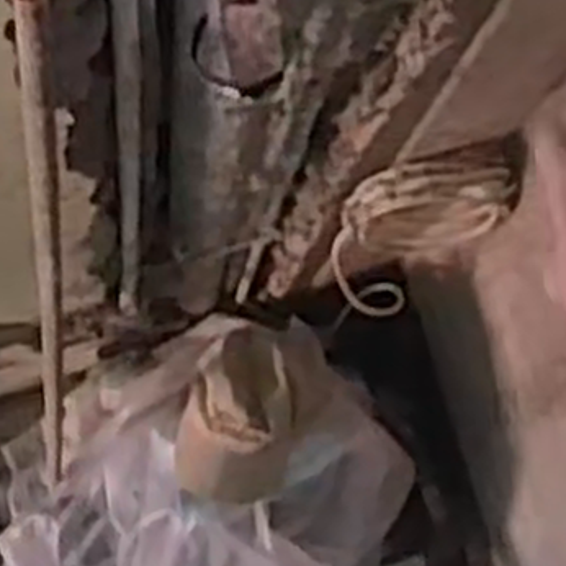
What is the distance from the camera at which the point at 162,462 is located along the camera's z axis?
179.2 cm

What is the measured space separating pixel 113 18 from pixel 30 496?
1.44 metres

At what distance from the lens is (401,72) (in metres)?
1.22

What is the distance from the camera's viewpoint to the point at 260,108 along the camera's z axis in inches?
46.89

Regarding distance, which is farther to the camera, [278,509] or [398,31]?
[278,509]

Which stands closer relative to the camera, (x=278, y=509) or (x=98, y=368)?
(x=278, y=509)

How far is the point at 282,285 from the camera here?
210.1 centimetres

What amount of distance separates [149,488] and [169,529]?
0.242 feet

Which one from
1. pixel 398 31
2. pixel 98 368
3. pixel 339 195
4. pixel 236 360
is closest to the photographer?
pixel 398 31

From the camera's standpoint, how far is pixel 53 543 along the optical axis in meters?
1.79

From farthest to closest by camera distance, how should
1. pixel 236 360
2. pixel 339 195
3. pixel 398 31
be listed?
pixel 236 360 > pixel 339 195 > pixel 398 31

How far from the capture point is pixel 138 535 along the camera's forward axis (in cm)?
175.5

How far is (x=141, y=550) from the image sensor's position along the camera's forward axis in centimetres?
177.2

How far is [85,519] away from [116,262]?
1.429 feet

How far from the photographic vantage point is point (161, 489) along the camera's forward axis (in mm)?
1784

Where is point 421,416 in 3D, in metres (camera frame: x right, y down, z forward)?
(0.238, 0.229, 2.213)

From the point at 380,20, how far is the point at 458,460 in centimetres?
124.9

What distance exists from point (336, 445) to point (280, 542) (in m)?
0.16

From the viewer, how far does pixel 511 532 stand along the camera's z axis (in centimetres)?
207.3

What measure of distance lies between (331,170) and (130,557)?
25.68 inches

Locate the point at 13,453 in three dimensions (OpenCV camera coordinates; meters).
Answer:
(-0.461, 0.294, 2.221)

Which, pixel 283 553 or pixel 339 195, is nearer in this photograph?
pixel 339 195

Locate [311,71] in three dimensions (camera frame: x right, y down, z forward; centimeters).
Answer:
(2.5, -17.7, 112.0)
